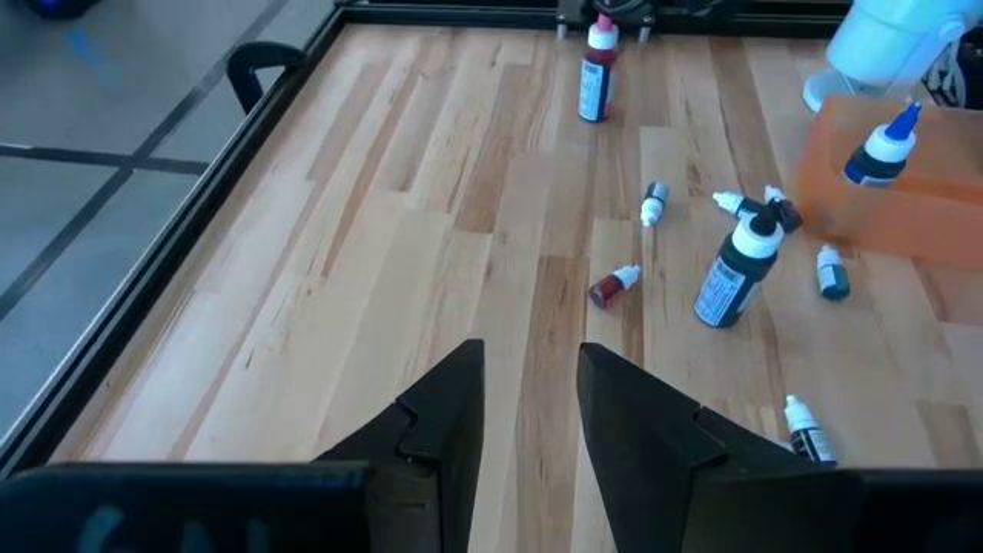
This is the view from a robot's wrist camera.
Which side of the photo is the blue-capped bottle at x=879, y=160 not on, right or left?
Left.
Would cropping away the left half of the photo leave the blue-capped bottle at x=879, y=160 in it?
Yes.
